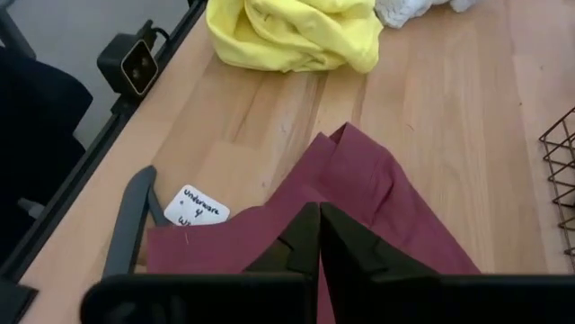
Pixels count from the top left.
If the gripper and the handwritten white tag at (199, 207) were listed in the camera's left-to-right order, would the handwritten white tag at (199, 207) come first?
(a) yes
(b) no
(a) yes
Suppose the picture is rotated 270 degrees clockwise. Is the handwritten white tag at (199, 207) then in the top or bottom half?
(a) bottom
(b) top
(a) bottom
